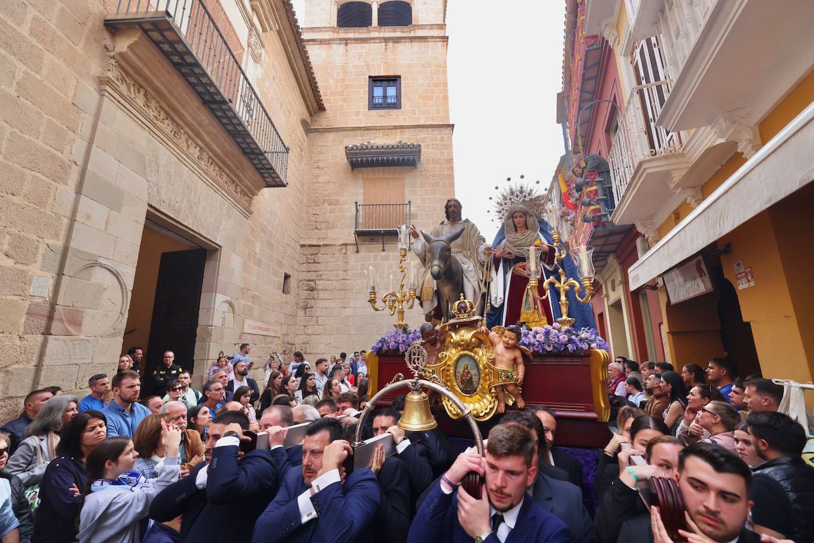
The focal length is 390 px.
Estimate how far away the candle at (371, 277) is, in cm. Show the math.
Opposite edges: (370, 265), (370, 292)
Physical size ≈ 32.4 cm
Size in pixels = 292 - 265 = 27 px
Distance = focal length · physical size / size in pixels = 390 · 32.4 / 27 = 468.0 cm
